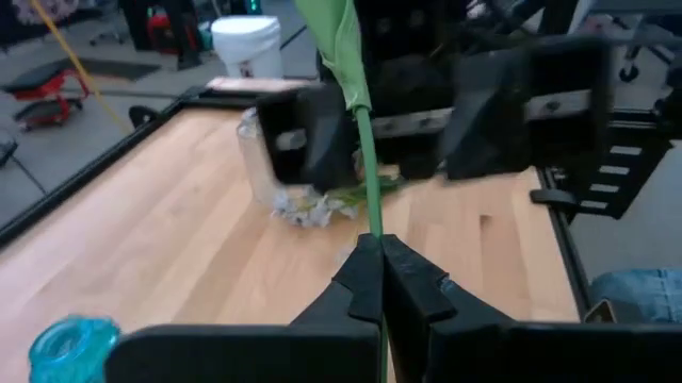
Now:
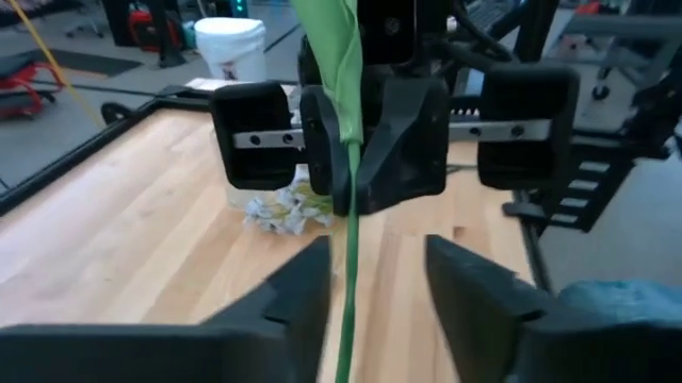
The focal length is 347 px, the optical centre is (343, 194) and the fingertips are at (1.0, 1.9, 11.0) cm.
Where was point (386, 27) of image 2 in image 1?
[411, 19]
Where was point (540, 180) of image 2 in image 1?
[582, 154]
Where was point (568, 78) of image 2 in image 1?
[603, 45]
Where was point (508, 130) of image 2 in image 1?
[544, 105]
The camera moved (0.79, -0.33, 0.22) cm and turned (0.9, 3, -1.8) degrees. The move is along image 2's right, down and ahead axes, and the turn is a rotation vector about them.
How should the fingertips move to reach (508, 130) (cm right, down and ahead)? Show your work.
Same point in image 1: (544, 105)
Lens distortion: small
Without the rotation = (544, 105) rotated by (-0.9, -3, 1.8) degrees = (522, 119)
Parallax in x = 522 - 508 = 14 px
Pixels from centre = 522 - 343 = 179 px
Depth = (focal length · move right - pixels from centre · move ahead) / parallax = (347 · 0.79 - 179 · 0.22) / 14 = (274.13 - 39.38) / 14 = 234.75 / 14 = 16.8 cm
Right of the camera ≈ 8.1 cm
Down from the camera ≈ -3.2 cm
From the fingertips = (right, down, depth) - fingertips = (8.1, -3.2, 16.8) - (1.0, 1.9, 11.0) = (7.1, -5.1, 5.8) cm
Is that point where the fingertips would close? no
